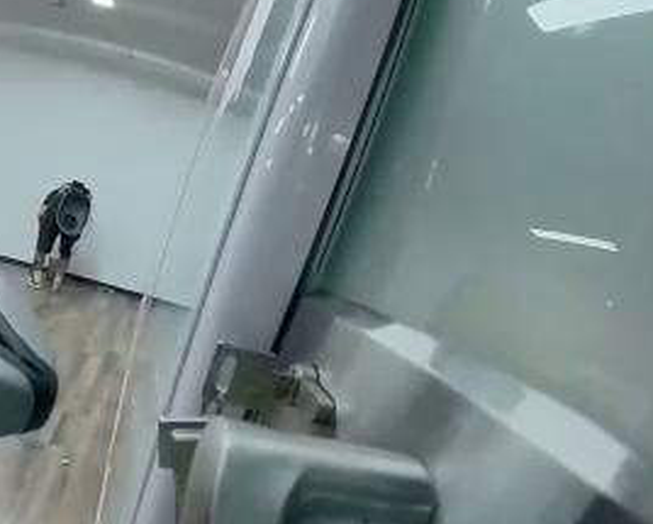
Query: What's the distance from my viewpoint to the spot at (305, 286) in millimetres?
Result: ~201 millimetres
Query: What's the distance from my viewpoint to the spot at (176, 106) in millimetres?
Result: ~3308 millimetres
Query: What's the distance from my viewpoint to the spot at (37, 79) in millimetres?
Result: ~2674 millimetres
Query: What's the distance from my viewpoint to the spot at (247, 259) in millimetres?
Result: ~198 millimetres
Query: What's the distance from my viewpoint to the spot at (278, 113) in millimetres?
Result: ~212 millimetres
